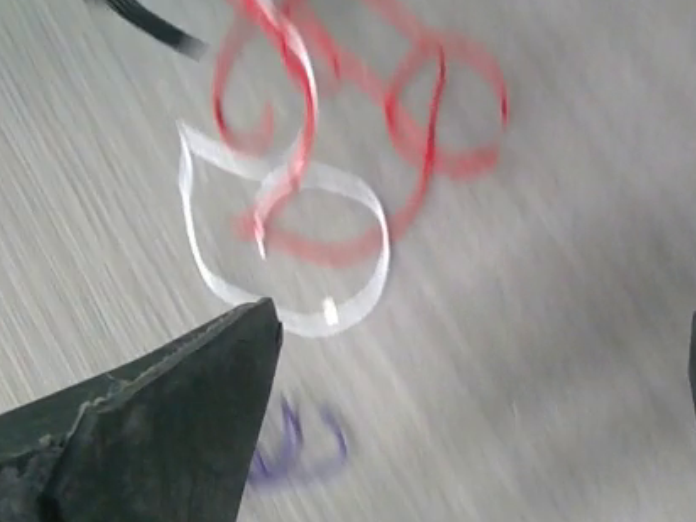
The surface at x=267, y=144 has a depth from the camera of 31 cm.
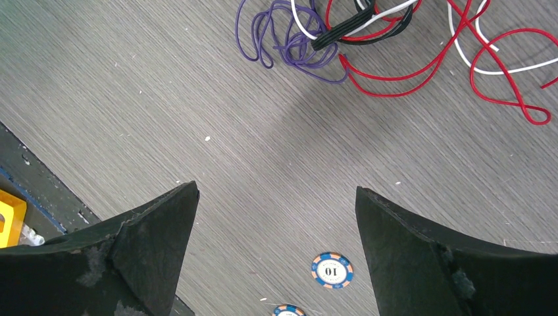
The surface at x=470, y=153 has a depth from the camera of 21 cm.
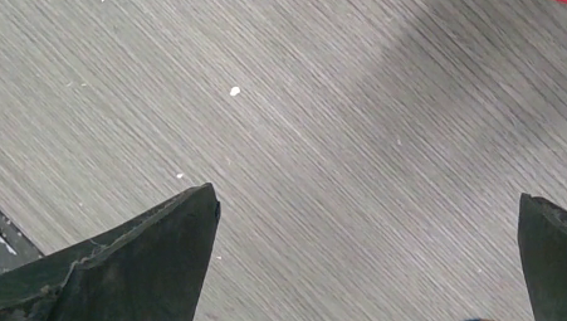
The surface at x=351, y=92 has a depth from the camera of 24 cm.
